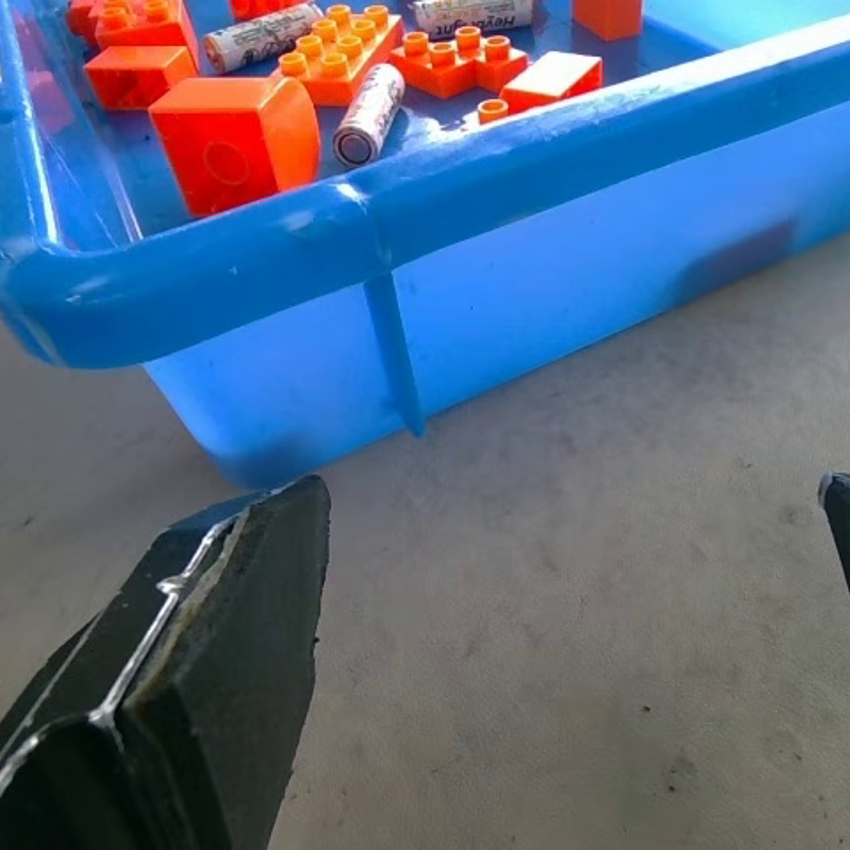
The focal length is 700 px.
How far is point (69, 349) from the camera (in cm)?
9.7
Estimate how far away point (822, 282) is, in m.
0.185
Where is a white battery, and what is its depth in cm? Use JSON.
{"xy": [369, 119], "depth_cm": 21.6}
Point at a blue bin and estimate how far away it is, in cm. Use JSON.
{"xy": [514, 216], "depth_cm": 11.8}
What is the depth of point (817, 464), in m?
0.146
